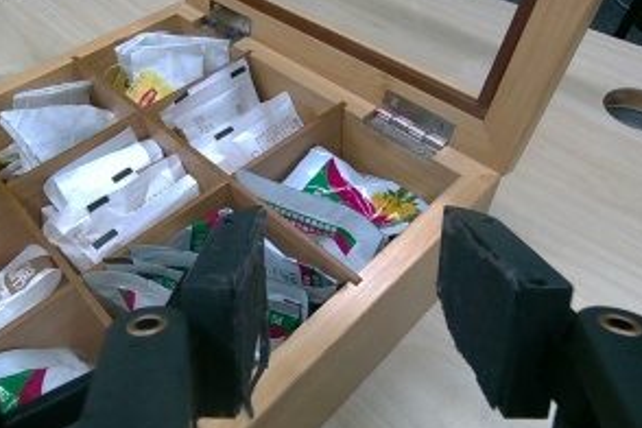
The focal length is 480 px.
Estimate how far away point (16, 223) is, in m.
0.211
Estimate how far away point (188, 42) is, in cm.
27.0
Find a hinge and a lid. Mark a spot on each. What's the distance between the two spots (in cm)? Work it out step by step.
Hinge: pixel (420, 129), depth ~ 21.5 cm
Lid: pixel (440, 44), depth ~ 22.3 cm
Offset in the image plane ~ 4.3 cm
Depth offset = 22.3 - 21.5 = 0.8 cm
Straight-line distance = sqrt(offset in the image plane**2 + depth offset**2) = sqrt(4.3**2 + 0.8**2) = 4.4 cm
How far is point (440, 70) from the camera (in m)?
0.215
